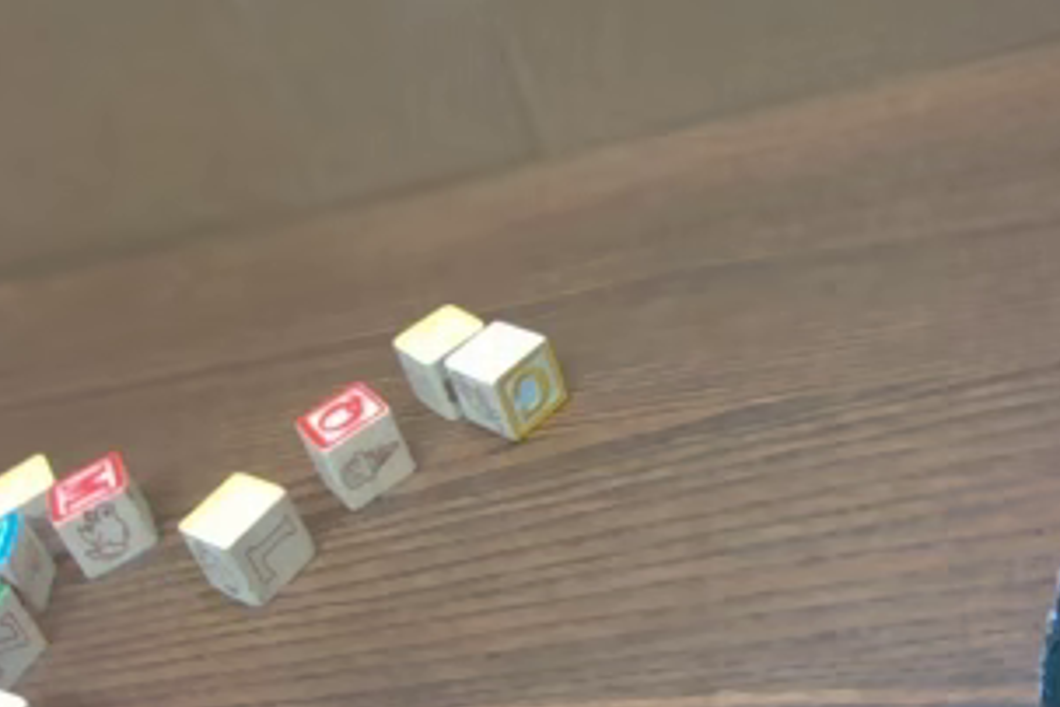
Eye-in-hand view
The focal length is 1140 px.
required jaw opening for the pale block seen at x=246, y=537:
4.0 centimeters
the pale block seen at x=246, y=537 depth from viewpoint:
38.9 centimeters
